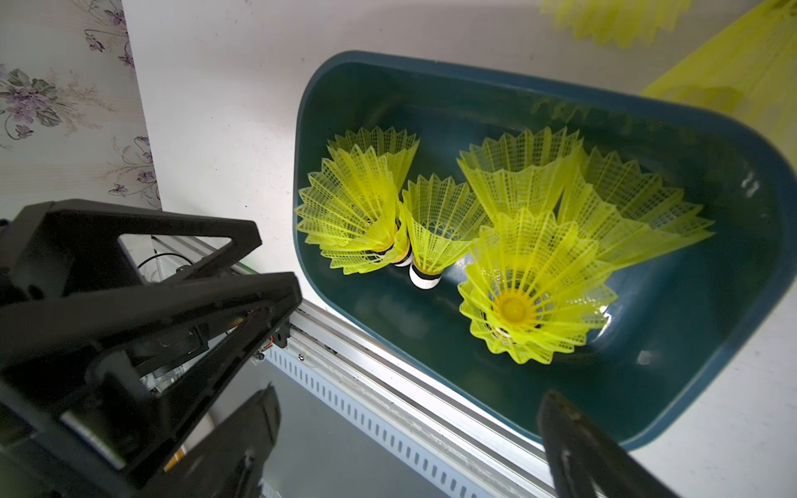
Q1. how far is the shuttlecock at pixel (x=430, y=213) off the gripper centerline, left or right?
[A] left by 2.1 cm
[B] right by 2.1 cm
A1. B

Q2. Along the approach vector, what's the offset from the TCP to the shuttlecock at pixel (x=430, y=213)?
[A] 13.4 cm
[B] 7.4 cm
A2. A

